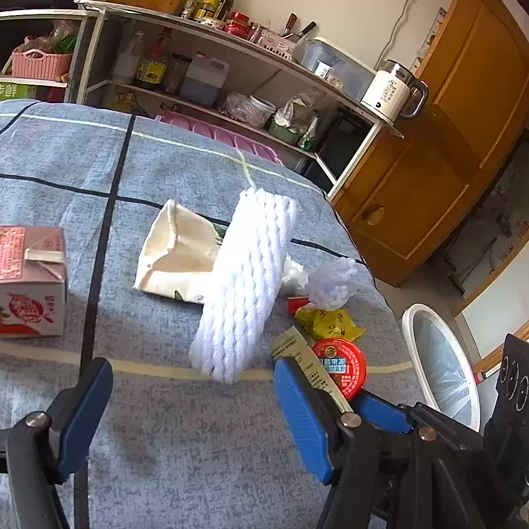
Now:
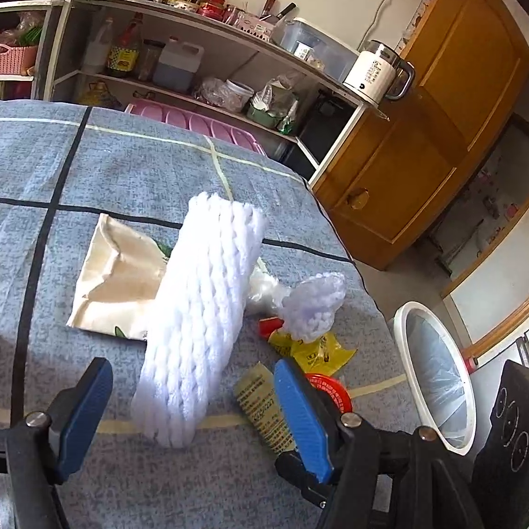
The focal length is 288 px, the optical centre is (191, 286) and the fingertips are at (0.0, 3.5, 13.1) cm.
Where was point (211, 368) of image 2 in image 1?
[249, 329]
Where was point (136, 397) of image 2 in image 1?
[191, 348]
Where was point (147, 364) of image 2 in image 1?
[202, 322]
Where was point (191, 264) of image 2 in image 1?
[243, 240]
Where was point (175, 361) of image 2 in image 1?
[219, 322]
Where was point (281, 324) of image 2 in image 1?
[305, 301]
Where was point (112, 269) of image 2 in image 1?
[174, 245]
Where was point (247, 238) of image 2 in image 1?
[286, 220]
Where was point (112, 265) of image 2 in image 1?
[174, 242]
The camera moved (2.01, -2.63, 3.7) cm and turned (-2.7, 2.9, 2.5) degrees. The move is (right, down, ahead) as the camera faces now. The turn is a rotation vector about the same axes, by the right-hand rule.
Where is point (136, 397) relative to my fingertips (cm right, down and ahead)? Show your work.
Same point in image 1: (191, 348)
Lens distortion: too large to triangulate
Depth by eye ≈ 11.6 cm
Right of the camera ≈ -2.4 cm
Down from the camera ≈ 4.8 cm
Offset = (right, down, depth) − fingertips = (-2.4, 4.8, 11.6) − (0.0, 3.5, 13.1) = (-2.4, 1.3, -1.5) cm
Between the fingers? maybe
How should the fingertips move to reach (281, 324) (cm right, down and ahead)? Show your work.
Same point in image 1: (305, 301)
Lens distortion: small
With the camera's turn undone = (305, 301) rotated by (2.7, -2.9, -2.5) degrees = (289, 283)
Shift in y = 283 − 324 = -41 px
Pixels from centre = 283 − 286 = -3 px
Depth = (focal length × move down − pixels from centre × move ahead) ÷ shift = (288 × (-2.63) − (-3) × 3.7) ÷ (-41) = (-757.44 − (-11.1)) ÷ (-41) = -746.34 ÷ (-41) = 18.2 cm
Right of the camera ≈ 5.9 cm
Down from the camera ≈ 2.5 cm
Offset = (right, down, depth) − fingertips = (5.9, 2.5, 18.2) − (0.0, 3.5, 13.1) = (5.9, -1.0, 5.1) cm
Between the fingers? no
